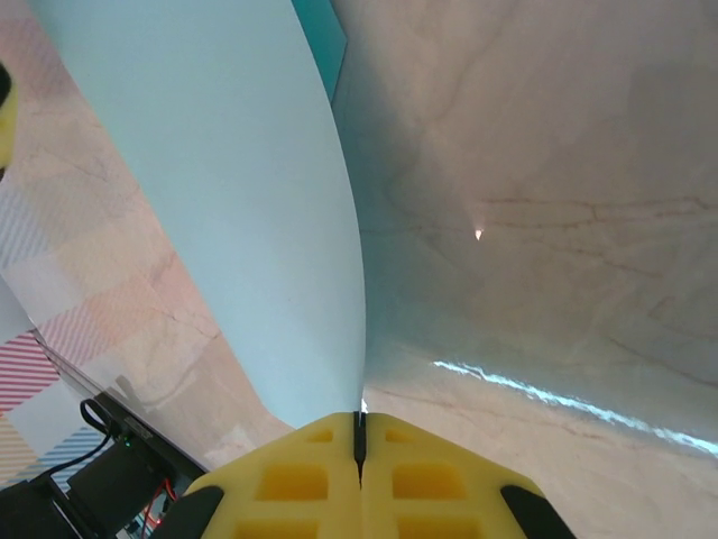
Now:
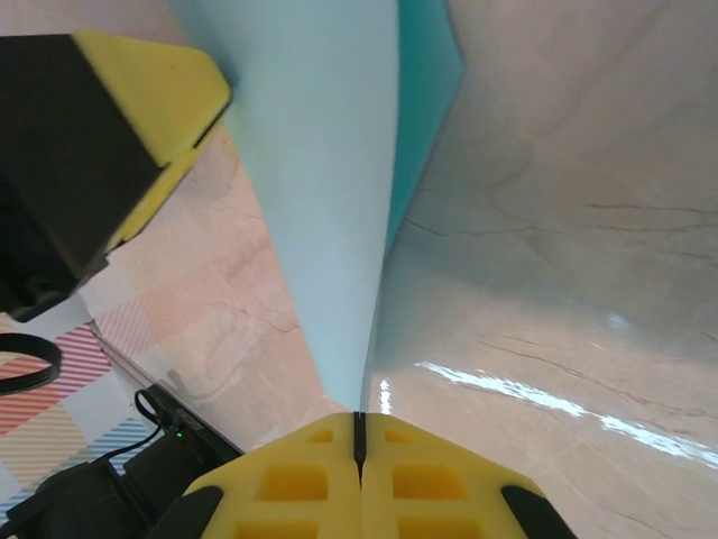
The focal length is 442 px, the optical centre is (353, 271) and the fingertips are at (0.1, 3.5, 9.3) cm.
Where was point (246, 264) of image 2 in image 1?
[167, 268]
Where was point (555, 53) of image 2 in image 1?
[435, 30]
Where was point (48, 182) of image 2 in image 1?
out of view
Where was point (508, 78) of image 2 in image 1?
[391, 58]
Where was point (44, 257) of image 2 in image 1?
out of view
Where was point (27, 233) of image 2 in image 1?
out of view
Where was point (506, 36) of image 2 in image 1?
[384, 11]
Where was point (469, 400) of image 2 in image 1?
[392, 405]
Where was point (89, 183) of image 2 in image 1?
out of view
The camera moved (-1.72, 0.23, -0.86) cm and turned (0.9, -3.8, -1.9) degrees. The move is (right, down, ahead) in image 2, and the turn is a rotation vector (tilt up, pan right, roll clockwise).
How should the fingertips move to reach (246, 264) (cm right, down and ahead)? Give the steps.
Match in image 1: (167, 268)
Lens distortion: small
Corrected for the turn = (167, 268) rotated by (-0.9, 3.8, 1.9) degrees = (201, 269)
Disparity in x = 201 - 246 = -45 px
Pixels from centre = 201 - 353 = -152 px
Depth = (focal length * move right - pixels from centre * move ahead) / disparity = (442 * (-1.72) - (-152) * (-0.86)) / (-45) = (-760.24 - 130.72) / (-45) = -890.96 / (-45) = 19.8 cm
Right of the camera = (x - centre x) * depth / focal length = (246 - 353) * 19.8 / 442 = -4.8 cm
Down from the camera = (y - centre y) * depth / focal length = (264 - 271) * 19.8 / 442 = -0.3 cm
Offset = (right, down, depth) - fingertips = (-4.8, -0.3, 19.8) - (0.1, 3.5, 9.3) = (-4.9, -3.8, 10.5) cm
Between the fingers? no
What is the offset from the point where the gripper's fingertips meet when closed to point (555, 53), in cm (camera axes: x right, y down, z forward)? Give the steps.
Match in image 1: (435, 30)
Lens distortion: small
Corrected for the turn = (435, 30) rotated by (-0.9, 3.8, 1.9) degrees = (473, 39)
Disparity in x = 473 - 555 = -82 px
Pixels from centre = 473 - 353 = 120 px
Depth = (focal length * move right - pixels from centre * move ahead) / disparity = (442 * (-1.72) - 120 * (-0.86)) / (-82) = (-760.24 - (-103.2)) / (-82) = -657.04 / (-82) = 8.0 cm
Right of the camera = (x - centre x) * depth / focal length = (555 - 353) * 8.0 / 442 = 3.7 cm
Down from the camera = (y - centre y) * depth / focal length = (53 - 271) * 8.0 / 442 = -3.9 cm
Offset = (right, down, depth) - fingertips = (3.7, -3.9, 8.0) - (0.1, 3.5, 9.3) = (3.6, -7.4, -1.3) cm
Between the fingers? no
